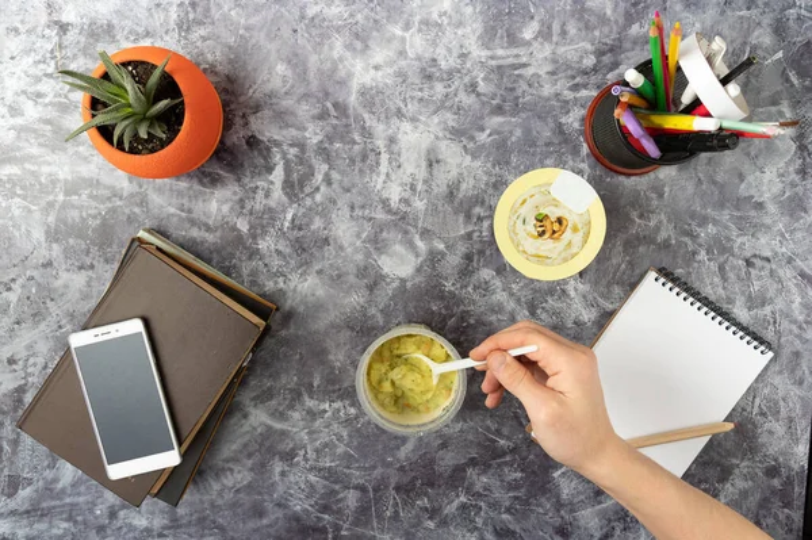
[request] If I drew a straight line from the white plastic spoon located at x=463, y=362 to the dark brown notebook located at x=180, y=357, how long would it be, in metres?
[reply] 0.257 m
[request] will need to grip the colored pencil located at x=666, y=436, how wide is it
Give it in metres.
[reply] 0.008 m
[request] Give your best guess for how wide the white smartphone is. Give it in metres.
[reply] 0.069 m
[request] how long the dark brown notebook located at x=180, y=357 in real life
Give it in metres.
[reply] 0.206 m
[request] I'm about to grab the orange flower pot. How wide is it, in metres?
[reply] 0.124 m
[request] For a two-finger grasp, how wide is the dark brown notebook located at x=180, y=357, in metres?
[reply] 0.139 m
